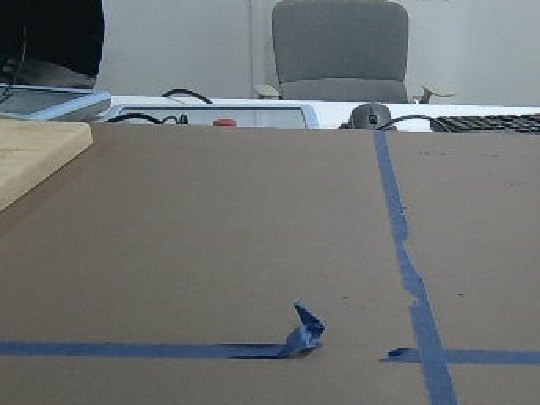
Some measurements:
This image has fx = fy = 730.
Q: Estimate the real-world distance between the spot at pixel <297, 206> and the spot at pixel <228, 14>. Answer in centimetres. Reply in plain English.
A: The spot at pixel <228, 14> lies at a distance from the spot at pixel <297, 206> of about 215.5 centimetres.
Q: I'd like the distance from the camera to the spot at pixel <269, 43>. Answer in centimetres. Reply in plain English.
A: The camera is separated from the spot at pixel <269, 43> by 253.4 centimetres.
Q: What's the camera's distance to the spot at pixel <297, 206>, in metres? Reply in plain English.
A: Looking through the camera, the spot at pixel <297, 206> is about 0.461 metres away.
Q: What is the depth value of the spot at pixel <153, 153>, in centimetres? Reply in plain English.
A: Along the camera's viewing axis, the spot at pixel <153, 153> is 58.1 centimetres out.
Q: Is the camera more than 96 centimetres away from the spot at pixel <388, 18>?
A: Yes.
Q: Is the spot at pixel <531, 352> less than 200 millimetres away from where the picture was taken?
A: No.
